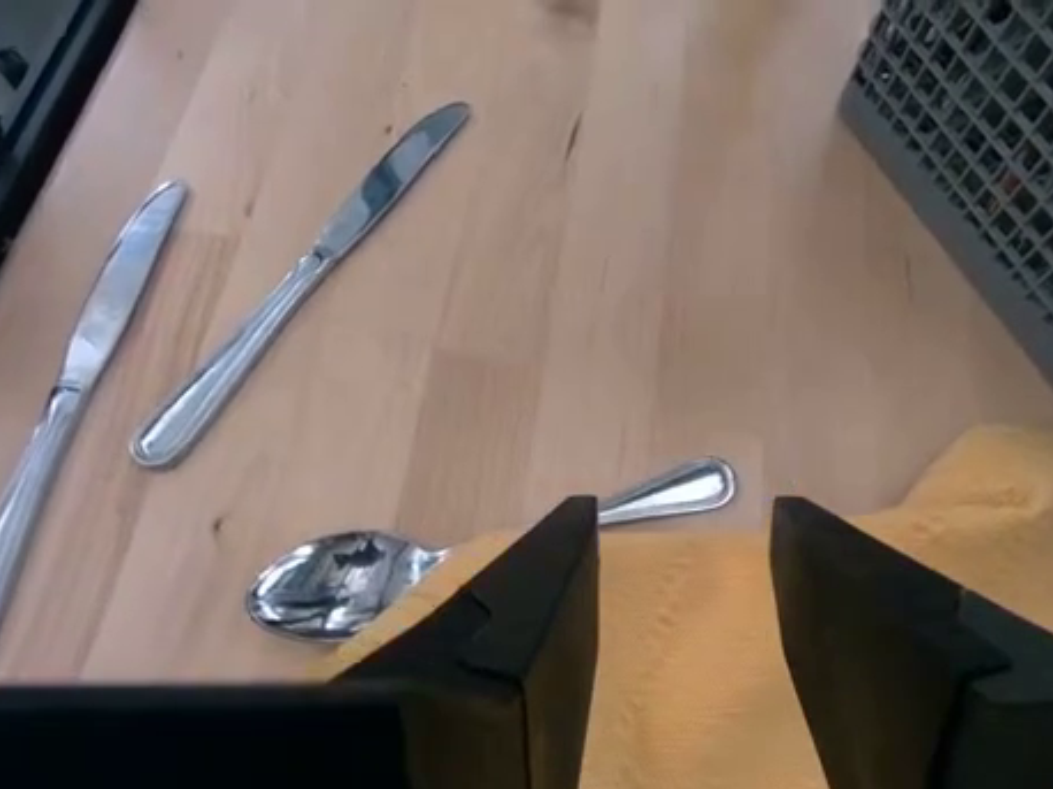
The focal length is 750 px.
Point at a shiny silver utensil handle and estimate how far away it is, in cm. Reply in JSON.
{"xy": [171, 433], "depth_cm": 28.2}
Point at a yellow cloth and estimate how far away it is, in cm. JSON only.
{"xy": [1019, 514], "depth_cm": 26.6}
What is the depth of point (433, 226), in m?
0.333
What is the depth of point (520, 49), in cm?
38.1
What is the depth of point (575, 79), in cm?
37.6
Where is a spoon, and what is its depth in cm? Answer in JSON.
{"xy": [329, 585], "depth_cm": 25.3}
